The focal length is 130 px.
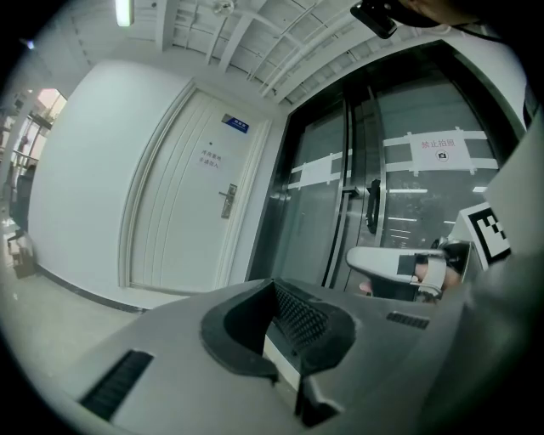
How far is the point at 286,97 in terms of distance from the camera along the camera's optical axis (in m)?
1.463

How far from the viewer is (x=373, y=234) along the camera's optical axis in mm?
563

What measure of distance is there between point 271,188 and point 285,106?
129.3cm

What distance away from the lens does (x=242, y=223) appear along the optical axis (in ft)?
4.076

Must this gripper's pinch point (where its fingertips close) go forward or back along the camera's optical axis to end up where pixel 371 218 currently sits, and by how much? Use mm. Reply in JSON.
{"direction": "forward", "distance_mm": 383}

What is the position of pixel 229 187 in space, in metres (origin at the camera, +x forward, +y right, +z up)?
(1.198, -0.436, 0.283)

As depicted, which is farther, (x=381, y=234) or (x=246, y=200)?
(x=246, y=200)

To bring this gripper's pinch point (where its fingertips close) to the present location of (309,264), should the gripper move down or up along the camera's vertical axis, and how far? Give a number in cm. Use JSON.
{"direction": "down", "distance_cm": 29.5}

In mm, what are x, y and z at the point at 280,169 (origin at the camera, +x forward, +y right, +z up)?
(1365, 69, 517)

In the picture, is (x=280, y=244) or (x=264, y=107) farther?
(x=264, y=107)

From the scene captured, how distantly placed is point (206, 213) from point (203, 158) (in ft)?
1.706

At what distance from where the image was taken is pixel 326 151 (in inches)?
39.28

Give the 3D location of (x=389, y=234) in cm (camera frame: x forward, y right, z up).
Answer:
(49.1, 55.6, -8.6)

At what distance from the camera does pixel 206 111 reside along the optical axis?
100.9 cm

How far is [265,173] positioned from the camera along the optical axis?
4.484ft

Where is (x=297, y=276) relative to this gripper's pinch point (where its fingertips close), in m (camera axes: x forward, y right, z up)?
(0.816, 0.177, -0.412)

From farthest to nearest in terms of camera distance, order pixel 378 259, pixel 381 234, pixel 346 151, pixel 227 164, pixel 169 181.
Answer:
1. pixel 227 164
2. pixel 169 181
3. pixel 346 151
4. pixel 381 234
5. pixel 378 259

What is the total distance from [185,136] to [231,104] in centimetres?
63.4

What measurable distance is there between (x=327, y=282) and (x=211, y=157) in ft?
4.552

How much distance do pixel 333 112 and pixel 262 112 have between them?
0.829 m

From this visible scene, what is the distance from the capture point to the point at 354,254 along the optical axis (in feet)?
0.412

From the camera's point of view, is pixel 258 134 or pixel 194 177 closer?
pixel 194 177

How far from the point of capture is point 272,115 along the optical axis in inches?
54.77

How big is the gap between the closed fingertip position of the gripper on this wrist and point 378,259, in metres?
0.095

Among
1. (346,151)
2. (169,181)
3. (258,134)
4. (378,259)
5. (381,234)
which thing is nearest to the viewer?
(378,259)

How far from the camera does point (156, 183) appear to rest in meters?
0.853

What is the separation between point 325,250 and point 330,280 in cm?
19.7
